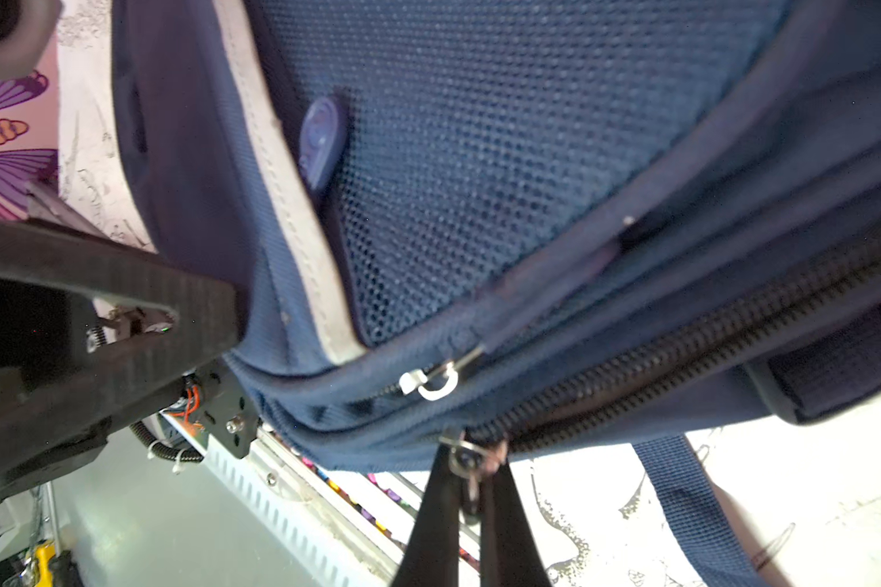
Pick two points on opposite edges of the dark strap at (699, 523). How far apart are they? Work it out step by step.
Physical size ~ 2.4 cm
Opposite edges: (676, 538), (721, 511)
Size in pixels = sqrt((721 - 676)**2 + (538 - 511)**2) = 52 px
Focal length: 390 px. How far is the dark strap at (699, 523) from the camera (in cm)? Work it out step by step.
Depth = focal length * physical size / size in pixels = 390 * 2.4 / 52 = 18.0 cm
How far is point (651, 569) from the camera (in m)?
0.190
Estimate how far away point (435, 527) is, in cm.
6.7
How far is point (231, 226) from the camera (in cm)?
10.5
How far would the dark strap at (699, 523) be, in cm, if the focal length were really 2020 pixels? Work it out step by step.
Depth = focal length * physical size / size in pixels = 2020 * 2.4 / 52 = 93.2 cm
